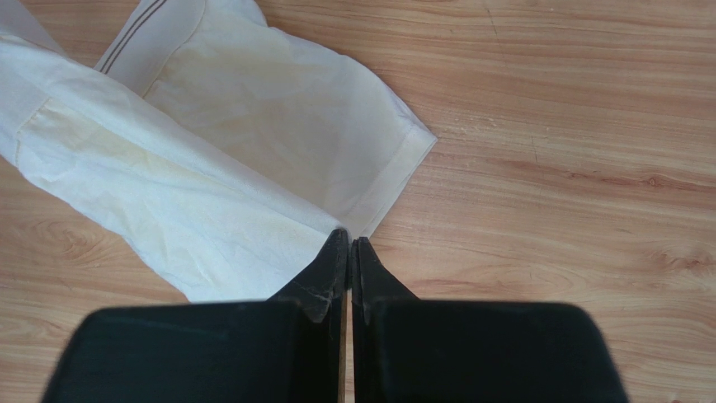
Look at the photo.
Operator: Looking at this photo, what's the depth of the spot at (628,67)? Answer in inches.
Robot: 9.0 inches
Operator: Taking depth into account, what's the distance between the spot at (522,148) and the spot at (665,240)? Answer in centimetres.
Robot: 12.7 centimetres
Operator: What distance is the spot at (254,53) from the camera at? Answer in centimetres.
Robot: 23.5 centimetres
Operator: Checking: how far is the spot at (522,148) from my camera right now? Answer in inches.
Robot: 9.6 inches
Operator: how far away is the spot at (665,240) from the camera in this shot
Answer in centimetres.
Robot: 25.5 centimetres
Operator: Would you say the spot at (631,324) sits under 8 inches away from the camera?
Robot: no
